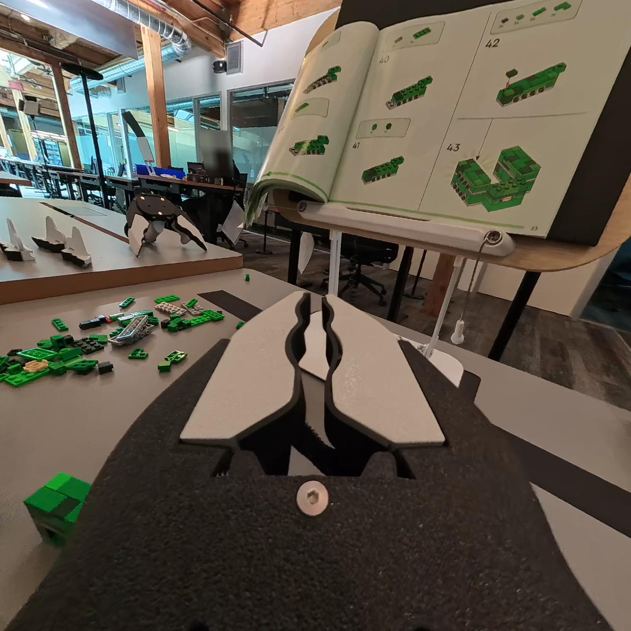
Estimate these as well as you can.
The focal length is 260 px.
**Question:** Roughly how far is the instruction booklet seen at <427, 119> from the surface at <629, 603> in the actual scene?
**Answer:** approx. 35.1 cm

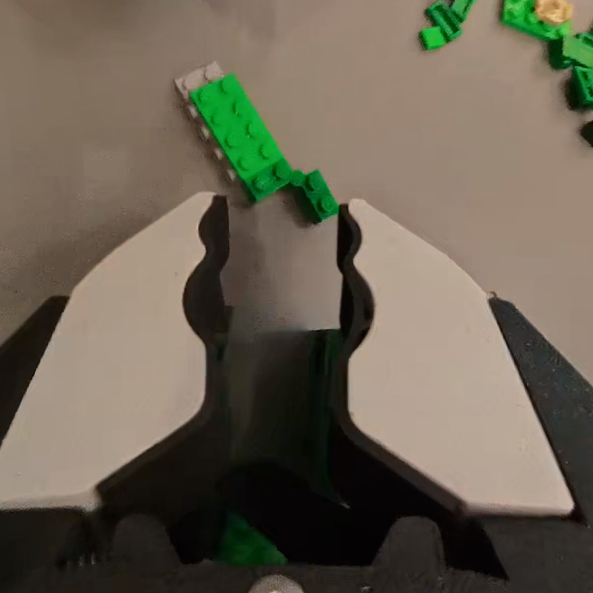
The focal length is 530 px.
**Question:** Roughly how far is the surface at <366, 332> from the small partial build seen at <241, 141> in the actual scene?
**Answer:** approx. 9.6 cm

